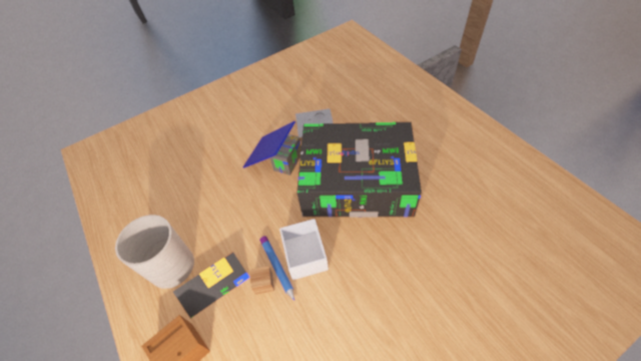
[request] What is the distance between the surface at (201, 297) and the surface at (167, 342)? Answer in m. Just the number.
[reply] 0.103
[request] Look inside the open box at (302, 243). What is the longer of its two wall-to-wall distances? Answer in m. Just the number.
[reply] 0.083
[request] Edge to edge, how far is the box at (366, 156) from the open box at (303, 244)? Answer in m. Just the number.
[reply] 0.033
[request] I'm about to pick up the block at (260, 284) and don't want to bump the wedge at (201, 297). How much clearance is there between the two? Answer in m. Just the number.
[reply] 0.008
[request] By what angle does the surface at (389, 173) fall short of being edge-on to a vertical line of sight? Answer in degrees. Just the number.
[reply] 90
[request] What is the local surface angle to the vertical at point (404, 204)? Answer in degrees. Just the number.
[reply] 0
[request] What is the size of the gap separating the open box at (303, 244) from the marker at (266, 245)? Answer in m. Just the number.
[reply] 0.007
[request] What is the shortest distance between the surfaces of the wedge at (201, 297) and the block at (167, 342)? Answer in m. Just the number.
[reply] 0.010
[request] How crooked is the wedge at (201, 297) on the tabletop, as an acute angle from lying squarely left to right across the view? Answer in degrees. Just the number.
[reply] 36
